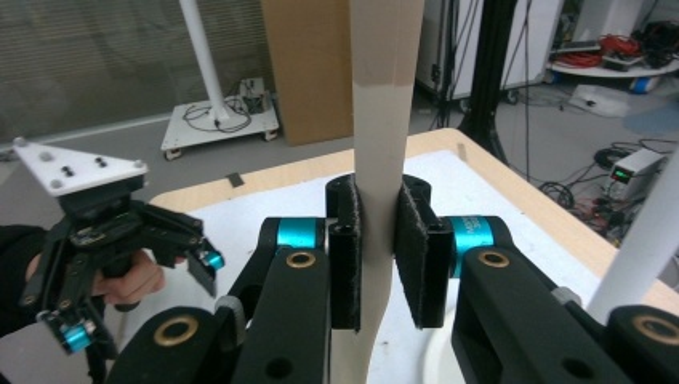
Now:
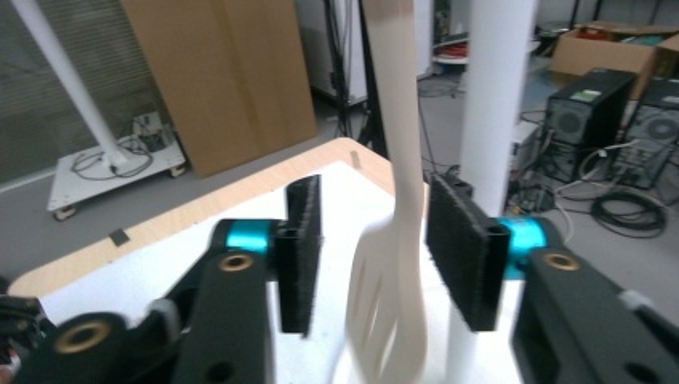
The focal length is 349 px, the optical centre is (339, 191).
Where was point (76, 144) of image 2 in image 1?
[189, 96]
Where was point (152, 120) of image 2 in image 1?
[257, 85]
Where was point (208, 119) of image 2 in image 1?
[308, 91]
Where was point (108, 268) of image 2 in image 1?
[226, 203]
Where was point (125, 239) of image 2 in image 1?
[240, 182]
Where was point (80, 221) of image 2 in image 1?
[184, 164]
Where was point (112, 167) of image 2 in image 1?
[216, 121]
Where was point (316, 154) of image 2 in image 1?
[420, 140]
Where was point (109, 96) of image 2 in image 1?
[225, 57]
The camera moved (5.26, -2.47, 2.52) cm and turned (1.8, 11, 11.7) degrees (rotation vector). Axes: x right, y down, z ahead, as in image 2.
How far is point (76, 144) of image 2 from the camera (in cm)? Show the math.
In image 1: (189, 96)
Lens distortion: small
Without the rotation = (189, 96) rotated by (-1.8, -11, -11.7) degrees = (85, 140)
Shift in x = 85 − 76 = 9 px, too small to triangulate
Depth by eye ≈ 199.2 cm
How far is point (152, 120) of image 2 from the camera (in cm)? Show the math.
In image 1: (257, 85)
Lens distortion: small
Without the rotation = (257, 85) rotated by (-1.8, -11, -11.7) degrees = (163, 117)
Shift in x = 163 − 152 = 11 px
Pixels from centre = 163 − 339 = -176 px
Depth = (focal length × move right − pixels from centre × move ahead) / shift = (349 × 5.26 − (-176) × 2.52) / 11 = (1835.74 − (-443.52)) / 11 = 2279.26 / 11 = 207.2 cm
